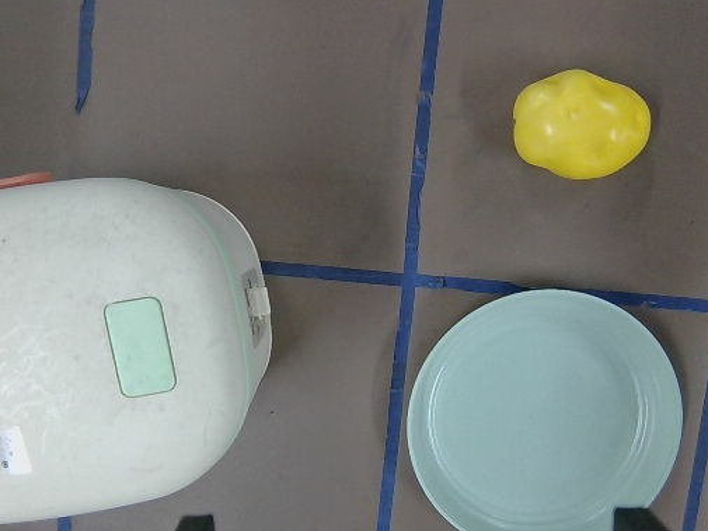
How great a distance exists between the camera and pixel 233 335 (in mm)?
314

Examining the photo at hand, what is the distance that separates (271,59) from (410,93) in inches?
4.01

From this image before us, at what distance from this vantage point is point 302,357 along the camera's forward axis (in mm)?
487

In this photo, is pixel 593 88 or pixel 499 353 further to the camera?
pixel 499 353

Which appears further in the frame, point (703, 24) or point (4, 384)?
point (703, 24)

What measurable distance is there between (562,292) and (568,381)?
72 mm

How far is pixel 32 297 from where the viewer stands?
294 mm

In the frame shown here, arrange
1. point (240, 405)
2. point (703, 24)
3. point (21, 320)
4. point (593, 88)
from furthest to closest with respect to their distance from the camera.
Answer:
point (703, 24) → point (593, 88) → point (240, 405) → point (21, 320)

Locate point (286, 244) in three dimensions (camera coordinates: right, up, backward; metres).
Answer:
(-0.050, 0.015, -0.479)

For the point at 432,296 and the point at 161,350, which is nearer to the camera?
the point at 161,350

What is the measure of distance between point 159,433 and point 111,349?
0.147 feet

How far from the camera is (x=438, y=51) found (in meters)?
0.47

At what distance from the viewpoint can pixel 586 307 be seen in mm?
460

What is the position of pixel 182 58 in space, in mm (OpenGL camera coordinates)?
(-122, 148, -469)

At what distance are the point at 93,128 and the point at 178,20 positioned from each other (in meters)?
0.10

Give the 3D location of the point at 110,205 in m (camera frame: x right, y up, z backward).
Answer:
(-0.111, 0.027, -0.298)

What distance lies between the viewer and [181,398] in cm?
30.0

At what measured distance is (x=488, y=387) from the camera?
477 millimetres

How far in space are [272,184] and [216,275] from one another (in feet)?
0.58

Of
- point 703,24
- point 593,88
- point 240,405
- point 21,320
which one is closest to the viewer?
point 21,320

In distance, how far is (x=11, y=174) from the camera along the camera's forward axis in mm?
478

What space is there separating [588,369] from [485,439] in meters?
0.09

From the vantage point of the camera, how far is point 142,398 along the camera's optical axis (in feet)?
0.98
